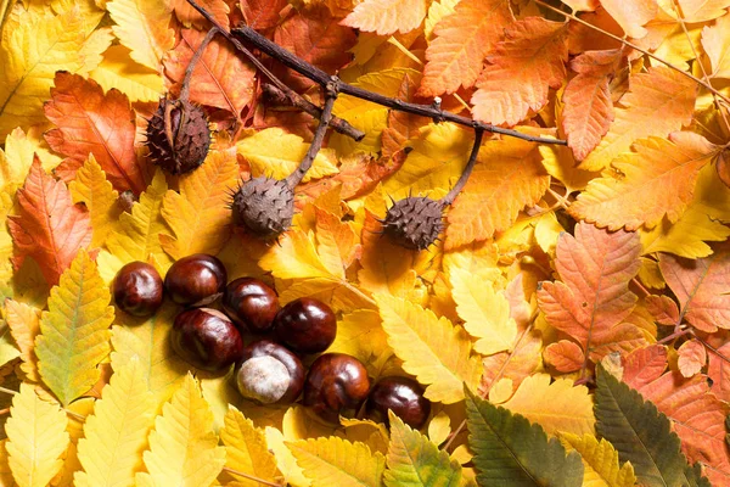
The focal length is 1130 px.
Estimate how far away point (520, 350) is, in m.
0.545
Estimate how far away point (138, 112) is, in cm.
55.8
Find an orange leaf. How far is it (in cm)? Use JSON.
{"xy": [646, 183], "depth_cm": 55.3}
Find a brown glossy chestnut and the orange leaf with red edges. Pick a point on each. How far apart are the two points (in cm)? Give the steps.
Brown glossy chestnut: at (206, 339), depth ≈ 51.8 cm
Orange leaf with red edges: at (594, 290), depth ≈ 54.4 cm
Difference in the image plane ≈ 18.5 cm
Depth difference = 54.4 − 51.8 = 2.6 cm
Total distance = √(difference in the image plane² + depth difference²) = √(18.5² + 2.6²) = 18.7 cm
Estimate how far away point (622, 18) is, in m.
0.548
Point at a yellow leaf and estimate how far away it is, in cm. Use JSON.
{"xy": [74, 330], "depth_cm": 51.6}
